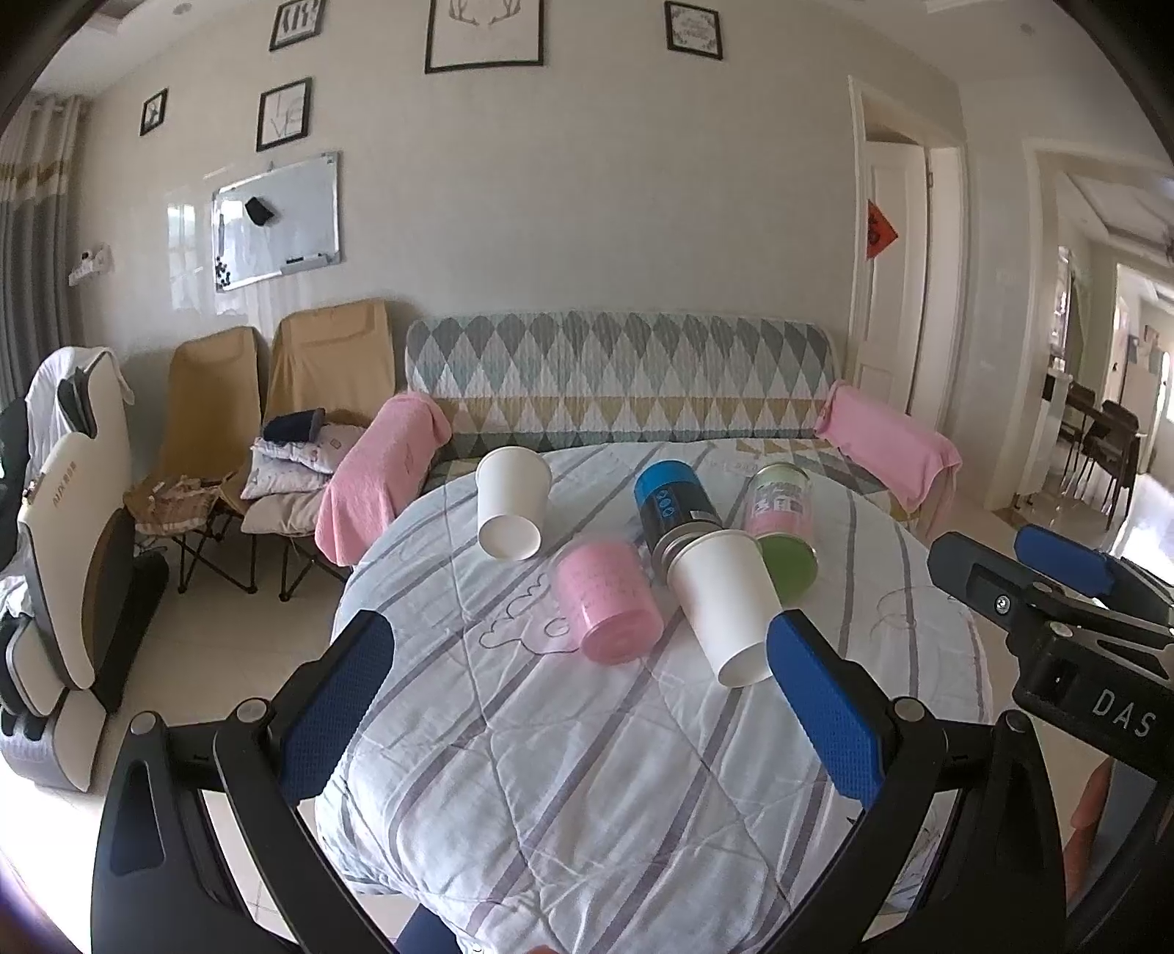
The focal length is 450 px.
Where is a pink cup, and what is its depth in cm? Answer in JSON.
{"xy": [609, 607], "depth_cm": 25.5}
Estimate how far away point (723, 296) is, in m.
1.54
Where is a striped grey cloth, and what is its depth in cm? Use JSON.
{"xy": [540, 793], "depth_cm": 19.0}
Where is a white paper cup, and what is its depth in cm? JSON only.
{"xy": [719, 577], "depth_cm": 26.7}
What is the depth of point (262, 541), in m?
1.51
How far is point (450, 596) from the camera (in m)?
0.33
